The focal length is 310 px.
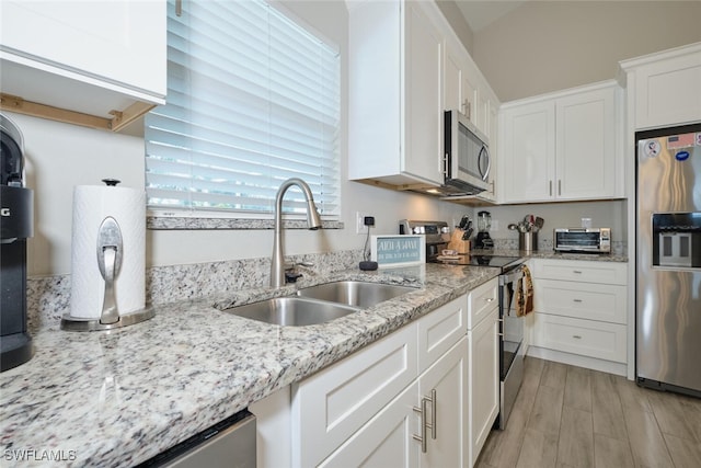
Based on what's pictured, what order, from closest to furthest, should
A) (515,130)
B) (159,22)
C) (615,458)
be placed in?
(159,22) → (615,458) → (515,130)

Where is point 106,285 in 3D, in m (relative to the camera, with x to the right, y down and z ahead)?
(-0.55, 0.12, 0.70)

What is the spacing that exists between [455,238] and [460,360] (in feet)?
4.60

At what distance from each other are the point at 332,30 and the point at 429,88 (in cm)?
60

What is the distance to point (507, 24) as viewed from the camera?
339 cm

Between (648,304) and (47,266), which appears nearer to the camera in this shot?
(47,266)

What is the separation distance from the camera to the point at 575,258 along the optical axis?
2.52m

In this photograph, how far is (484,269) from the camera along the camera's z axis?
1.68 m

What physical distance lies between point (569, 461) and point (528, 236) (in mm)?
2075

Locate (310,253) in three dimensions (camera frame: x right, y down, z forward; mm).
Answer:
(-189, 93, 1454)

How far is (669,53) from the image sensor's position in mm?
2092

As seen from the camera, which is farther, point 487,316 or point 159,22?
point 487,316

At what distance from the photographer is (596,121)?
2.67 metres

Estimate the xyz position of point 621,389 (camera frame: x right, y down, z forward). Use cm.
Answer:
(190, 109, 216)

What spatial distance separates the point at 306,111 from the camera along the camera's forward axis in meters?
1.49

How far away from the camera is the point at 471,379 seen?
4.35ft

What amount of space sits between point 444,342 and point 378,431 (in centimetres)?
45

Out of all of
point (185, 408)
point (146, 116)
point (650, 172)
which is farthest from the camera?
point (650, 172)

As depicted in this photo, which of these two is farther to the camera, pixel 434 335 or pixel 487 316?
pixel 487 316

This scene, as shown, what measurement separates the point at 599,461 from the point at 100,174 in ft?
7.75

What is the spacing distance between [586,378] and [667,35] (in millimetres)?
2956

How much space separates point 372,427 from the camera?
73cm

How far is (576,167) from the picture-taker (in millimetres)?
2770
